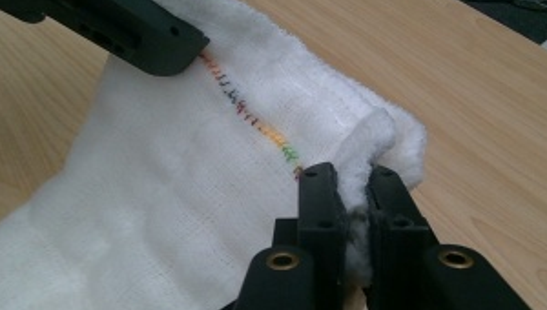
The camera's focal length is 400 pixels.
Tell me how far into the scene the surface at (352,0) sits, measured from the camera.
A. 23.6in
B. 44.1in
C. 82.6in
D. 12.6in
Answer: D. 12.6in
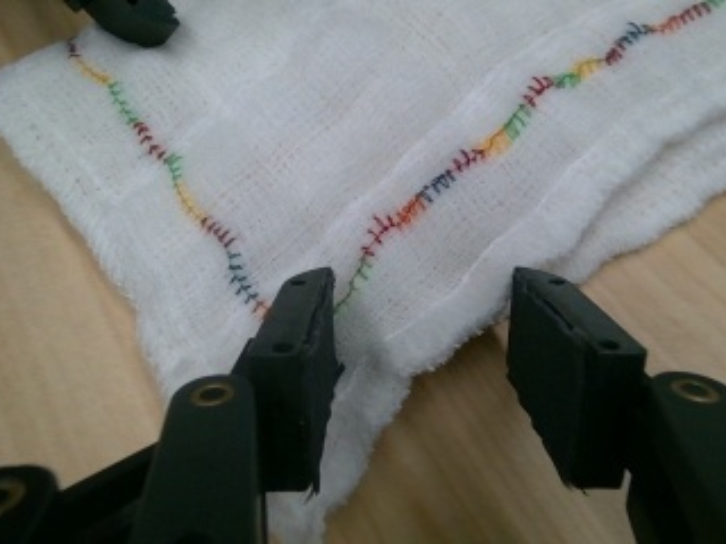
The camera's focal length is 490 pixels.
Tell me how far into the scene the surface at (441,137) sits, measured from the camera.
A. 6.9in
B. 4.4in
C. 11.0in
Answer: B. 4.4in
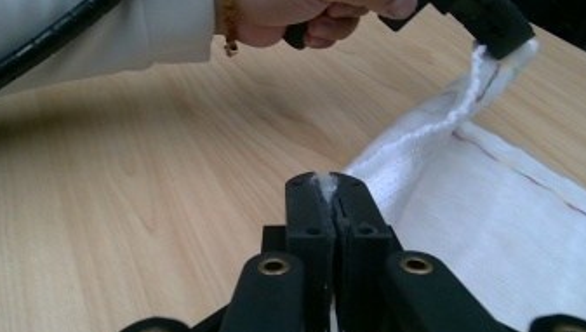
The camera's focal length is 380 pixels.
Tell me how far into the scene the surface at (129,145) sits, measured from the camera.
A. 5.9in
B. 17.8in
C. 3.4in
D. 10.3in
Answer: D. 10.3in
